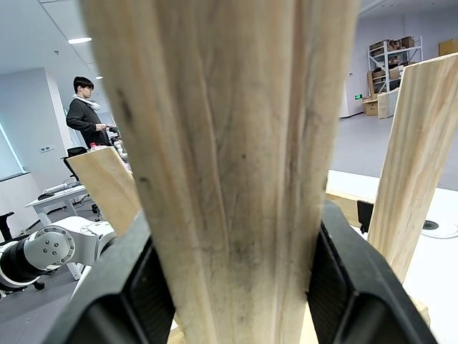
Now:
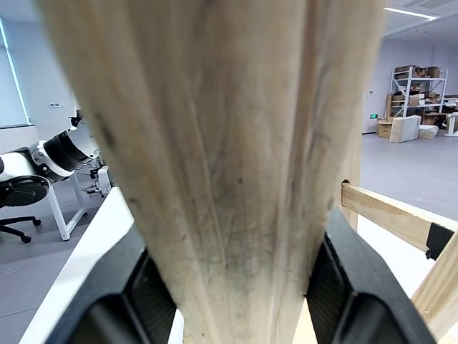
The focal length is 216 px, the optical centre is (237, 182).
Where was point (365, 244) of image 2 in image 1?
on the gripper
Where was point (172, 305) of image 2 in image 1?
on the gripper
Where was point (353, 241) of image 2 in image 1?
on the gripper
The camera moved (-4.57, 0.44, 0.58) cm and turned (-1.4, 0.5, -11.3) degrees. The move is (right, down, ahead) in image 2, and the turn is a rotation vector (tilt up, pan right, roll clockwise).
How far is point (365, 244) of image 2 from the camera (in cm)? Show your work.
Match in image 1: it moves with the camera, so can't triangulate
Depth ≈ 6.0 cm
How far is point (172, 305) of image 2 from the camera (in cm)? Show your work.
Match in image 1: it moves with the camera, so can't triangulate
Depth ≈ 6.9 cm
